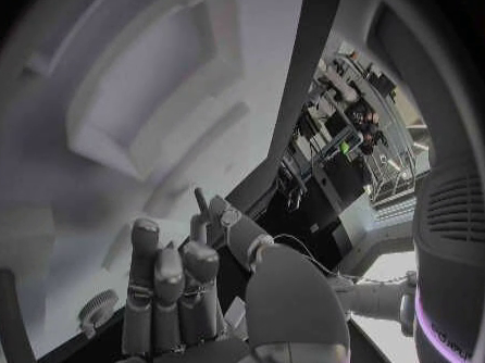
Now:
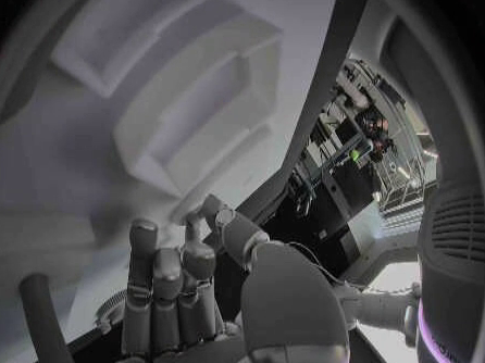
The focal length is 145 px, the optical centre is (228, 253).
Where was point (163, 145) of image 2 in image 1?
[122, 124]
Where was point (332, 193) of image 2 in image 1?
[323, 187]
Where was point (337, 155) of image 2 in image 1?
[327, 149]
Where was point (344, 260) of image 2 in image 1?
[336, 253]
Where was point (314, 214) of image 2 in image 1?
[305, 208]
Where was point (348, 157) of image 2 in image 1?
[338, 150]
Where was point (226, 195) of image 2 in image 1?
[208, 184]
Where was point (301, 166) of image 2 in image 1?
[291, 161]
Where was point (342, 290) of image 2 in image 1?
[335, 282]
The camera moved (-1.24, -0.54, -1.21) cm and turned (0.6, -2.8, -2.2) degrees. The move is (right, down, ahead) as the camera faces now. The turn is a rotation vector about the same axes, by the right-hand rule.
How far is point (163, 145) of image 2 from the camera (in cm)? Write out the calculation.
Match in image 1: (122, 124)
Lens distortion: too large to triangulate
Depth by eye ~ 6.1 cm
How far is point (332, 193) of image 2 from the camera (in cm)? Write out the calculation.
Match in image 1: (323, 187)
Lens distortion: too large to triangulate
Depth by eye ~ 85.2 cm
